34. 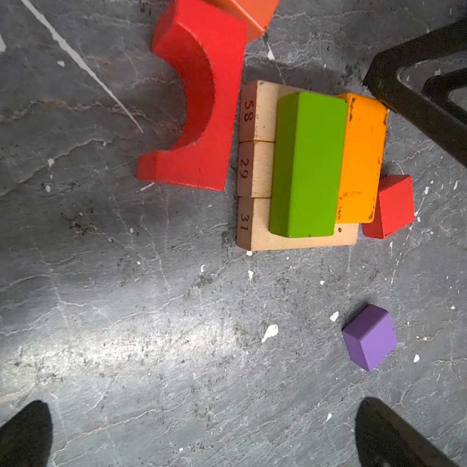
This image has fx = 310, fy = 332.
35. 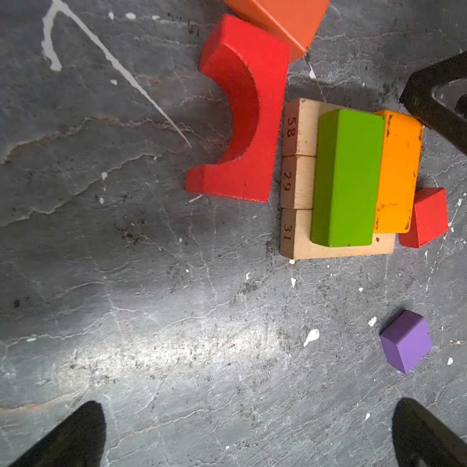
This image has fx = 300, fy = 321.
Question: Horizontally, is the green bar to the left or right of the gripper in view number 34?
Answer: right

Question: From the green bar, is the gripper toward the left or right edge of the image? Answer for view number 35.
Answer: left

